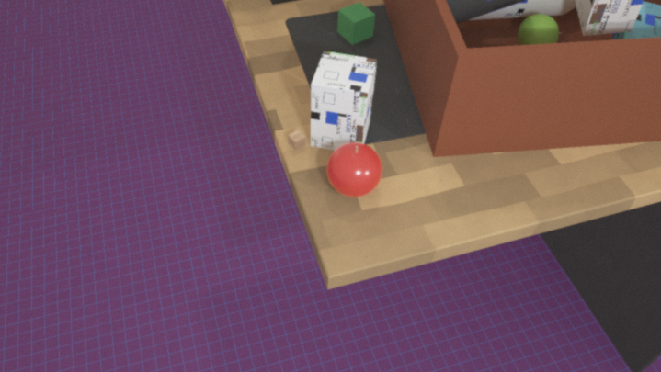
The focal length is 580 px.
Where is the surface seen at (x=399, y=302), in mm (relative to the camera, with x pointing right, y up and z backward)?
(192, -326, -1647)

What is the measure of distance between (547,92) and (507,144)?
0.095 meters

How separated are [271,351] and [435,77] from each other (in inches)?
39.93

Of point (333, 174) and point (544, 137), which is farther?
point (544, 137)

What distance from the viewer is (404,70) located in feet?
2.988

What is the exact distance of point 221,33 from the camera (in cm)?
240.7

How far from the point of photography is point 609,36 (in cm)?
97.8

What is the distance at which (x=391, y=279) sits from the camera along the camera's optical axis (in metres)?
1.693

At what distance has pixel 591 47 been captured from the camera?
0.683 metres

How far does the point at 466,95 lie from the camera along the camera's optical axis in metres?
0.715

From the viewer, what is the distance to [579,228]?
1.618 m

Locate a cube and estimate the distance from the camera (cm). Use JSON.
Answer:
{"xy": [296, 140], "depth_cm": 78.4}

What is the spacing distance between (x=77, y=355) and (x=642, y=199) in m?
1.365

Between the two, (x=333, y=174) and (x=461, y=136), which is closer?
(x=333, y=174)

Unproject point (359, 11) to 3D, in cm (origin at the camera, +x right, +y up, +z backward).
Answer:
(4.7, 28.0, -93.5)

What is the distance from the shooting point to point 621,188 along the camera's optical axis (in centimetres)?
77.2

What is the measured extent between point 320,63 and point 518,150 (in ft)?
0.977
